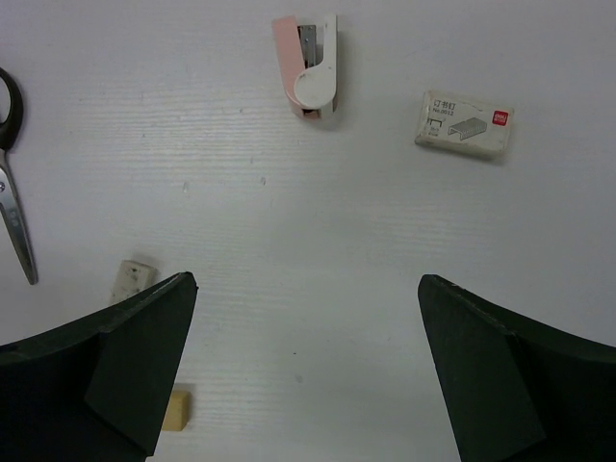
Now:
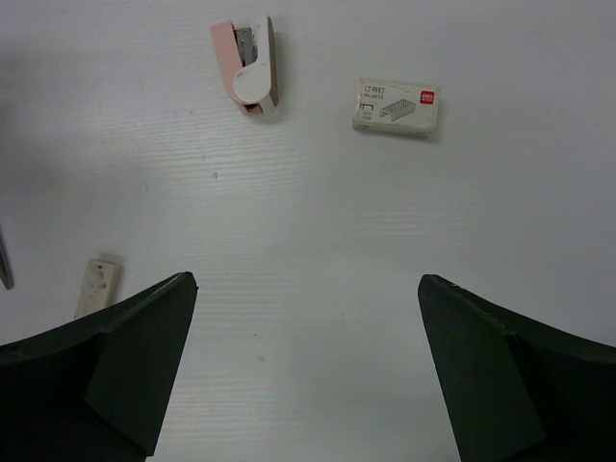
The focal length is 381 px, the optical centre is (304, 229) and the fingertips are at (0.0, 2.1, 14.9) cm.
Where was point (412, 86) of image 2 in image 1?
[485, 104]
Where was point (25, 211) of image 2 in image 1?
[55, 204]
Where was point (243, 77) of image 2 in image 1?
[306, 79]
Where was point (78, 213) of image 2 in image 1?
[112, 210]
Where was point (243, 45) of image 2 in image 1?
[306, 44]
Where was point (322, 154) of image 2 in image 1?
[380, 168]
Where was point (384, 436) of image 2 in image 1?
out of view
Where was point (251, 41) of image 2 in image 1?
[315, 40]
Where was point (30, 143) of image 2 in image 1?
[64, 132]
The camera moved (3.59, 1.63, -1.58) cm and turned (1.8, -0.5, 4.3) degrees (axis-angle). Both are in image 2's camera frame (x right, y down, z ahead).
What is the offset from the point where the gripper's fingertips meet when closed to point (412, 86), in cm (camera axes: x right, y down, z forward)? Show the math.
Same point in image 1: (485, 104)
Lens distortion: small
With the camera's turn undone = (485, 104) rotated by (-1.8, 0.5, -4.3) degrees = (478, 103)
Parallax in x = 478 - 412 = 66 px
Pixels from centre = 478 - 304 = 174 px
Depth = (focal length * move right - pixels from centre * move ahead) / parallax = (381 * 3.59 - 174 * (-1.58)) / 66 = (1367.79 - (-274.92)) / 66 = 1642.71 / 66 = 24.9 cm
Right of the camera = (x - centre x) * depth / focal length = (412 - 304) * 24.9 / 381 = 7.1 cm
Down from the camera = (y - centre y) * depth / focal length = (86 - 229) * 24.9 / 381 = -9.3 cm
Offset = (right, down, depth) - fingertips = (7.1, -9.3, 24.9) - (0.0, 2.1, 14.9) = (7.1, -11.4, 10.0) cm
Between the fingers? no
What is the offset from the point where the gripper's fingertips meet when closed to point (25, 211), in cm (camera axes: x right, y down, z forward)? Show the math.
Same point in image 1: (55, 204)
Lens distortion: small
With the camera's turn undone = (55, 204) rotated by (-1.8, 0.5, -4.3) degrees = (59, 235)
Parallax in x = 59 - 25 = 34 px
Pixels from centre = 59 - 304 = -245 px
Depth = (focal length * move right - pixels from centre * move ahead) / parallax = (381 * 3.59 - (-245) * (-1.58)) / 34 = (1367.79 - 387.1) / 34 = 980.69 / 34 = 28.8 cm
Right of the camera ~ -21.4 cm
Down from the camera ~ -1.4 cm
Offset = (right, down, depth) - fingertips = (-21.4, -1.4, 28.8) - (0.0, 2.1, 14.9) = (-21.4, -3.5, 13.9) cm
Between the fingers? no
